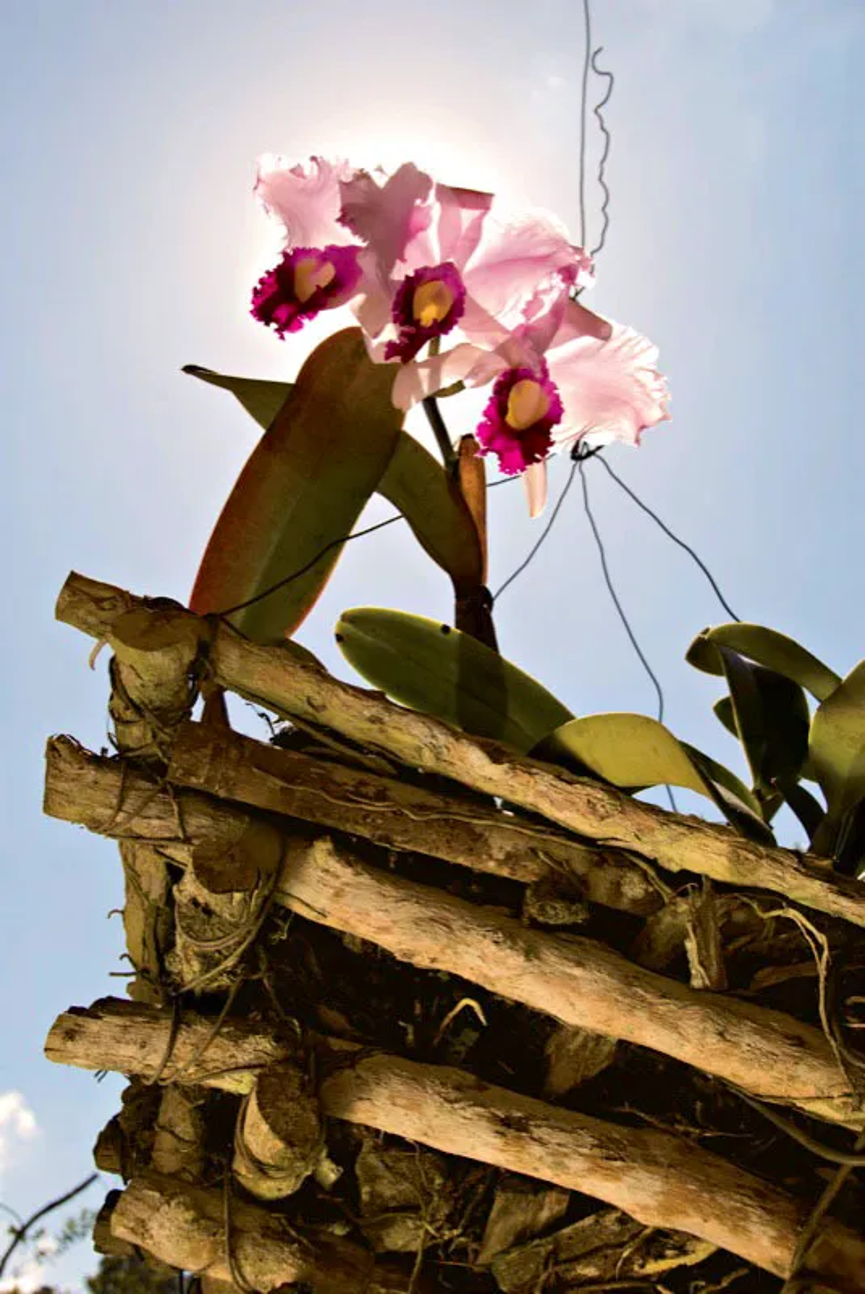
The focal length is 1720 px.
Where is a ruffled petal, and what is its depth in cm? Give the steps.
Location: (519, 261)
Edge pixels: (471, 295), (565, 228)
Size in pixels = sqrt((565 - 471)^2 + (295 - 228)^2) = 115 px
Physical size: about 5.0 cm
Depth = focal length * physical size / size in pixels = 1720 * 5.0 / 115 = 74.8 cm
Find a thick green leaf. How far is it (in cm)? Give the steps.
Location: (303, 490)
Edge pixels: (238, 626), (361, 335)
Size in pixels = sqrt((361 - 238)^2 + (626 - 335)^2) = 316 px
Physical size: about 14.4 cm
Depth = focal length * physical size / size in pixels = 1720 * 14.4 / 316 = 78.4 cm
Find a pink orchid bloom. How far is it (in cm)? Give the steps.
Location: (550, 385)
Edge pixels: (395, 398), (663, 379)
Size in pixels = sqrt((663 - 395)^2 + (398 - 379)^2) = 269 px
Physical size: about 12.0 cm
Depth = focal length * physical size / size in pixels = 1720 * 12.0 / 269 = 76.7 cm
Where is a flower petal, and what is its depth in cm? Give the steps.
Location: (608, 387)
Edge pixels: (561, 444), (647, 340)
Size in pixels = sqrt((647 - 561)^2 + (444 - 340)^2) = 135 px
Physical size: about 6.2 cm
Depth = focal length * physical size / size in pixels = 1720 * 6.2 / 135 = 79.0 cm
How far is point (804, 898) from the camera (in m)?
0.711
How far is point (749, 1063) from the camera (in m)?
0.690
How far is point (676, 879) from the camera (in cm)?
73.4
